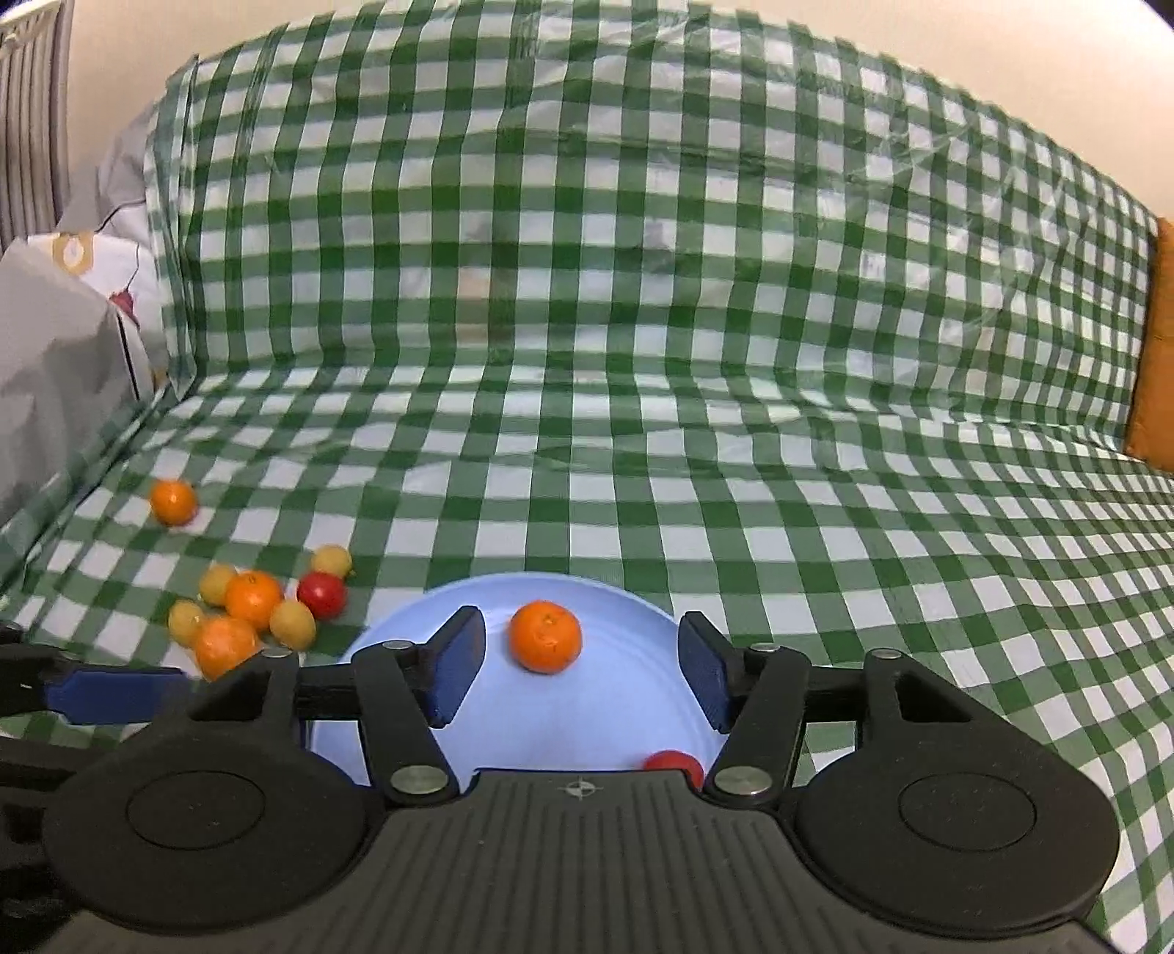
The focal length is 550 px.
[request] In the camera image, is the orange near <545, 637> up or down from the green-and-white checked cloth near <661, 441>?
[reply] down
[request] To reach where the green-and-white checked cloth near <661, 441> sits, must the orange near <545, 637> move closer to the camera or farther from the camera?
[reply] farther
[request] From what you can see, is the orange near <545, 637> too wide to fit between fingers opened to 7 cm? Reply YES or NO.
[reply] NO
